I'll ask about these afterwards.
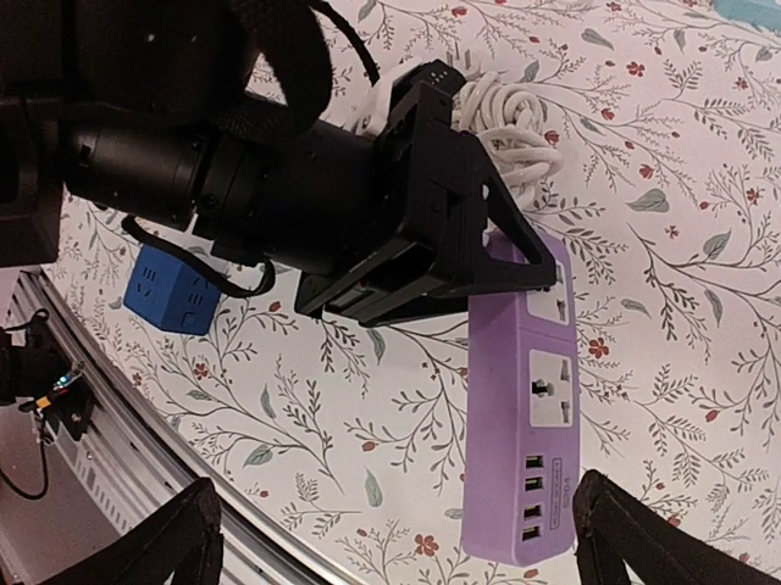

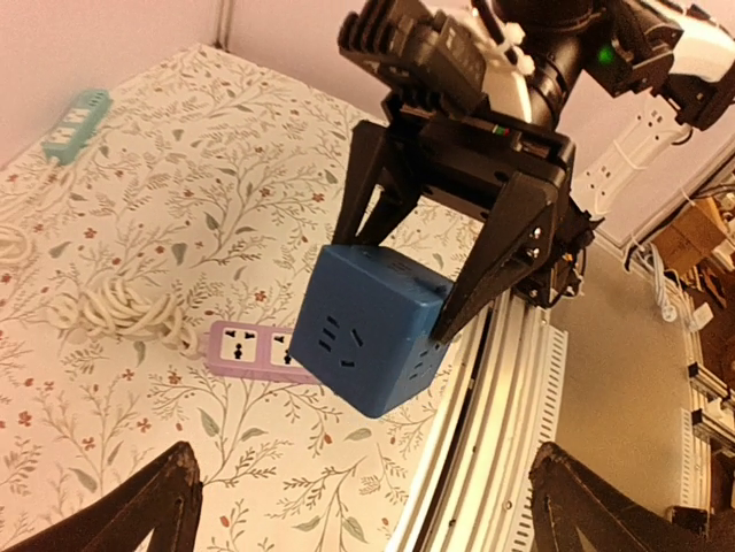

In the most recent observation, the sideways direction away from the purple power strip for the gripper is right.
